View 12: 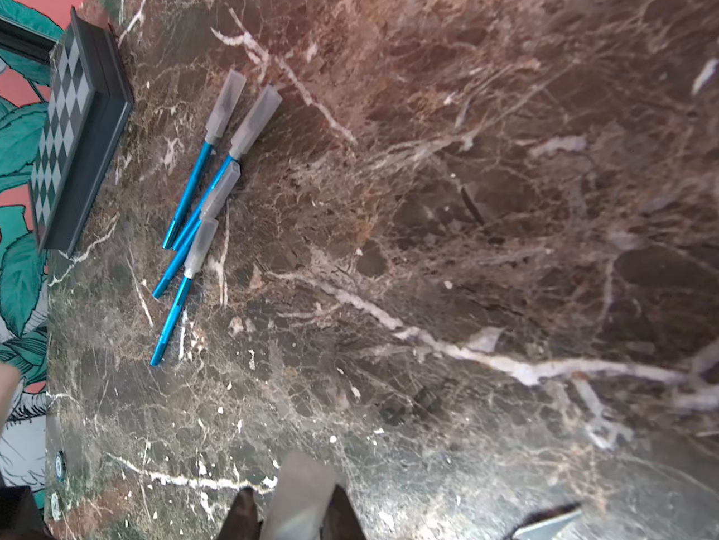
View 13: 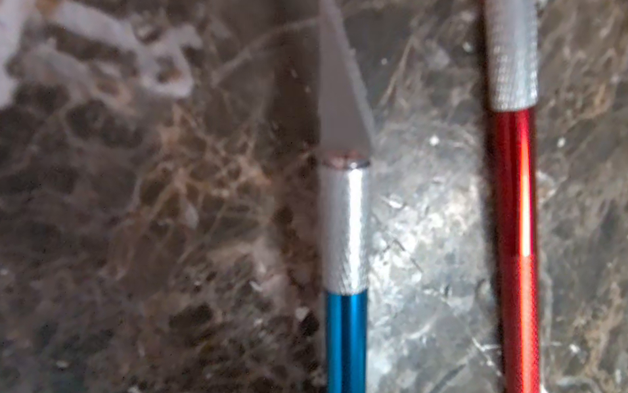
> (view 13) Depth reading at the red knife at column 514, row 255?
The red knife at column 514, row 255 sits about 3.4 inches away.
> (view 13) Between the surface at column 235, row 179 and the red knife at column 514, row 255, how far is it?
About 2.2 inches.
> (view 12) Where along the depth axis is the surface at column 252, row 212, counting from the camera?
9.4 inches.
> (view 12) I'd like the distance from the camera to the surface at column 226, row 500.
Somewhere near 9.5 inches.
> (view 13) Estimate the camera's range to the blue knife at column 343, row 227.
3.0 inches.
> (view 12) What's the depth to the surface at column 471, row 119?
Somewhere near 6.5 inches.
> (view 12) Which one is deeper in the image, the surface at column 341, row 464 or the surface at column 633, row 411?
The surface at column 341, row 464, it's more distant.
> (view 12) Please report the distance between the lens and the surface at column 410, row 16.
Estimated at 7.2 inches.
